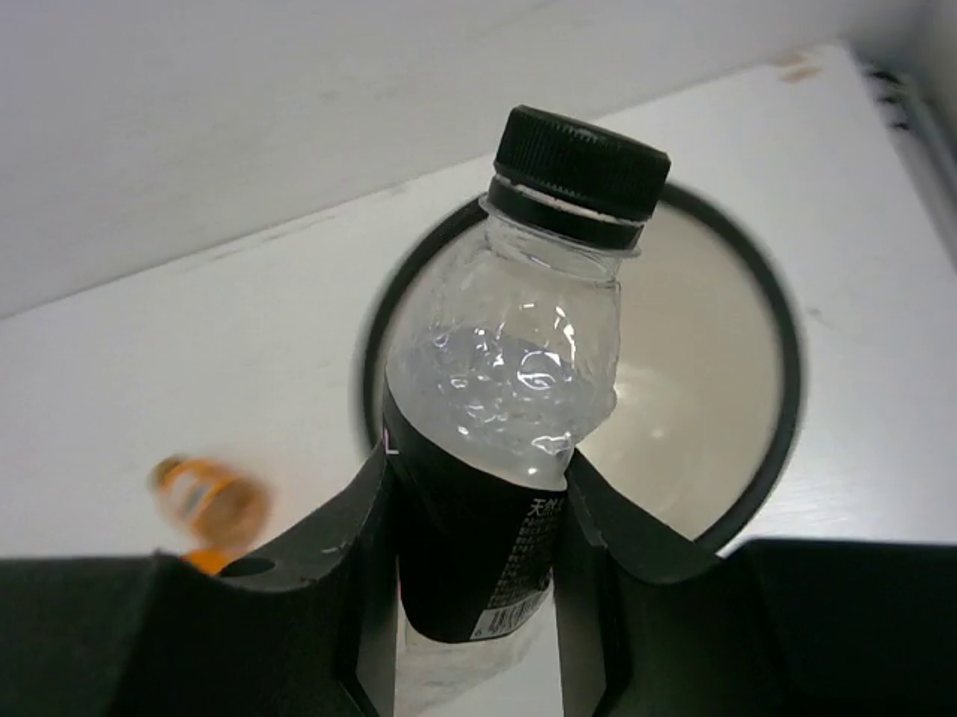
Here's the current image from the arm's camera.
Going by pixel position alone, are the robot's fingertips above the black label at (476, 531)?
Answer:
yes
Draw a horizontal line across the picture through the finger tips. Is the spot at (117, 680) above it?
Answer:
no
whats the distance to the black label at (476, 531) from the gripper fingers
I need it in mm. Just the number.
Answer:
36
